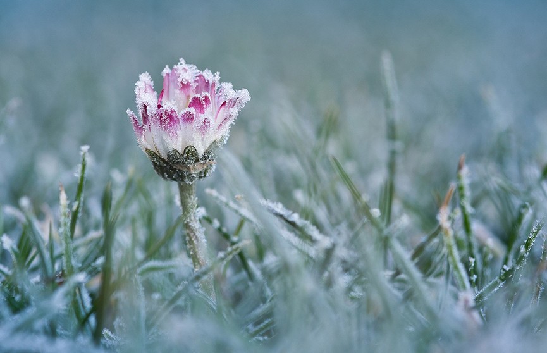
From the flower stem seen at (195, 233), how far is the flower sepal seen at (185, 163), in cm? 1.0cm.
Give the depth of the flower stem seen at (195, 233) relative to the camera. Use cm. 10.0cm.
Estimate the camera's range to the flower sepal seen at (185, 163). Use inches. 3.8in.
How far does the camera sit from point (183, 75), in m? 0.099m.
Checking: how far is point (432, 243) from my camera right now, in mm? 112mm.
